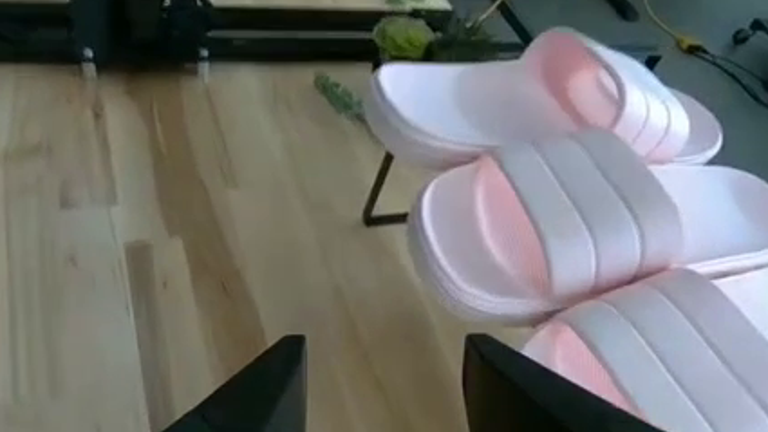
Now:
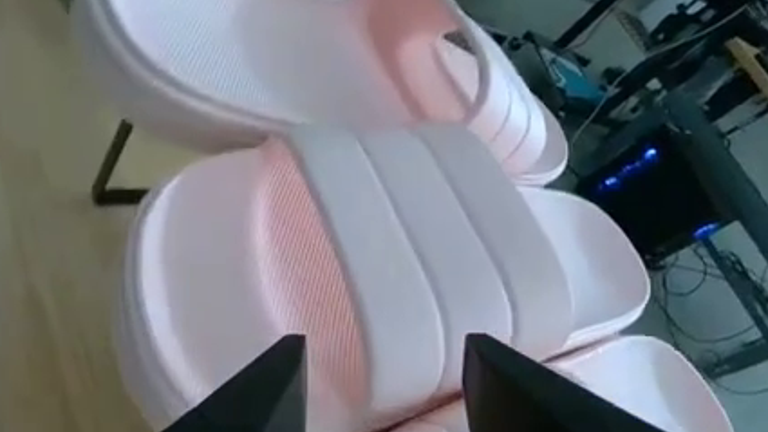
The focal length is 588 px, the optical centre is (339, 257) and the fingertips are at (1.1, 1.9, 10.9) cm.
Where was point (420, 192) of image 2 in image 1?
[575, 172]
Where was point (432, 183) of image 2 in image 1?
[584, 166]
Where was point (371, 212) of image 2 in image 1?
[545, 187]
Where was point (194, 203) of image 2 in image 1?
[446, 195]
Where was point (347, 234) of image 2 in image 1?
[532, 200]
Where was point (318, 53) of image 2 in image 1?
[509, 99]
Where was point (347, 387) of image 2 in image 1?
[541, 284]
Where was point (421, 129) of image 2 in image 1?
[577, 135]
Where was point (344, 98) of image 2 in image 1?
[528, 125]
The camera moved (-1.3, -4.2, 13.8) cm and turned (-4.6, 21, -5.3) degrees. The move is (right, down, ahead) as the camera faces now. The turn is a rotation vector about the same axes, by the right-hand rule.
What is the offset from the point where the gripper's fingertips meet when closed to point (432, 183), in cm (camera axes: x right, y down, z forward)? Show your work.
Same point in image 1: (584, 166)
Lens distortion: small
With the camera's turn undone = (584, 166) rotated by (4.6, -21, 5.3) degrees = (366, 138)
Disparity in x = 366 - 432 = -66 px
Pixels from centre = 366 - 339 = 27 px
Depth = (focal length · move right - pixels from centre · move ahead) / disparity = (588 · (-1.3) - 27 · 13.8) / (-66) = (-764.4 - 372.6) / (-66) = -1137 / (-66) = 17.2 cm
Right of the camera = (x - centre x) · depth / focal length = (432 - 339) · 17.2 / 588 = 2.7 cm
Down from the camera = (y - centre y) · depth / focal length = (183 - 257) · 17.2 / 588 = -2.2 cm
From the fingertips = (right, down, depth) - fingertips = (2.7, -2.2, 17.2) - (1.1, 1.9, 10.9) = (1.6, -4.1, 6.3) cm
If I closed now, would that point be between the fingertips? no
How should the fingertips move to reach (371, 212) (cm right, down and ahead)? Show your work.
Same point in image 1: (545, 187)
Lens distortion: small
With the camera's turn undone = (545, 187) rotated by (4.6, -21, 5.3) degrees = (330, 152)
Disparity in y = 152 - 212 = -60 px
Pixels from centre = 152 - 257 = -105 px
Depth = (focal length · move down - pixels from centre · move ahead) / disparity = (588 · (-4.2) - (-105) · 13.8) / (-60) = (-2469.6 - (-1449)) / (-60) = -1020.6 / (-60) = 17.0 cm
Right of the camera = (x - centre x) · depth / focal length = (371 - 339) · 17.0 / 588 = 0.9 cm
Down from the camera = (y - centre y) · depth / focal length = (212 - 257) · 17.0 / 588 = -1.3 cm
From the fingertips = (right, down, depth) - fingertips = (0.9, -1.3, 17.0) - (1.1, 1.9, 10.9) = (-0.2, -3.2, 6.1) cm
If I closed now, would that point be between the fingertips? no
